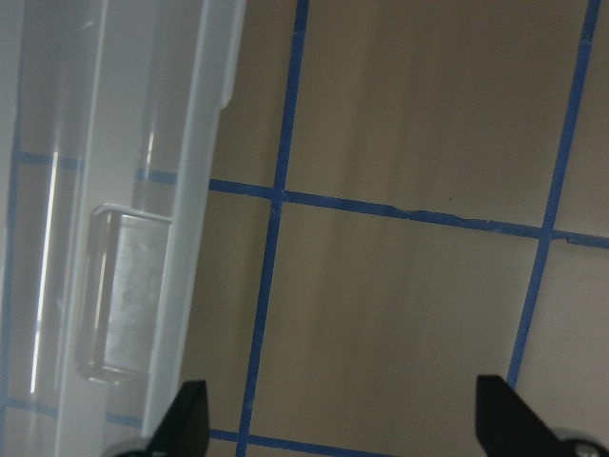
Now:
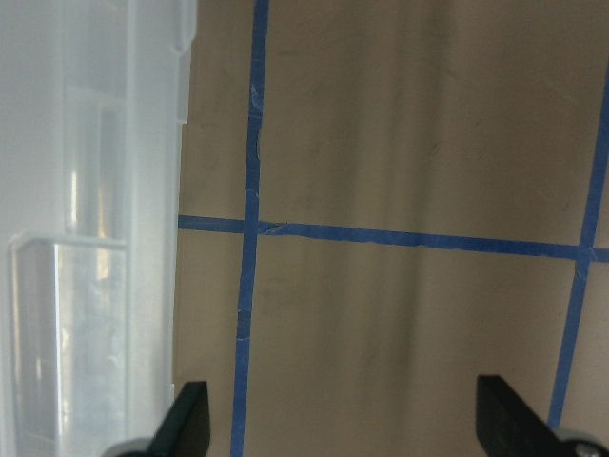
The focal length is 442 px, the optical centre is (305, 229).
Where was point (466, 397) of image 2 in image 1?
[188, 308]
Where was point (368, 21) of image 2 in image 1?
out of view
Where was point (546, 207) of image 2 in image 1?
[246, 154]
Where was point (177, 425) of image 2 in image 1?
on the gripper
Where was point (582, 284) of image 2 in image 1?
[277, 220]
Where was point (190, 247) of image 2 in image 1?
out of view
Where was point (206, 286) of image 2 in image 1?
out of view
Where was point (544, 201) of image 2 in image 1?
[244, 149]
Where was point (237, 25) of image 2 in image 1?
out of view
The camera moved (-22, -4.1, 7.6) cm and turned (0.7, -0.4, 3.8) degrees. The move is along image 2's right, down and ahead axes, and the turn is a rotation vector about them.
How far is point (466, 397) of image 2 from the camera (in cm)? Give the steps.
In image 1: (188, 308)
Lens distortion: small
With the camera's turn undone = (188, 308) rotated by (-0.7, 0.4, -3.8) degrees = (197, 321)
Shift in x = 197 − 466 = -269 px
Pixels from centre = 197 − 305 = -108 px
Depth = (focal length × move right − pixels from centre × move ahead) / shift = (442 × (-22) − (-108) × 7.6) / (-269) = (-9724 − (-820.8)) / (-269) = -8903.2 / (-269) = 33.1 cm
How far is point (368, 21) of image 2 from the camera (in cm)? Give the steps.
In image 1: out of view, so can't triangulate
Estimated depth ≈ 29.1 cm
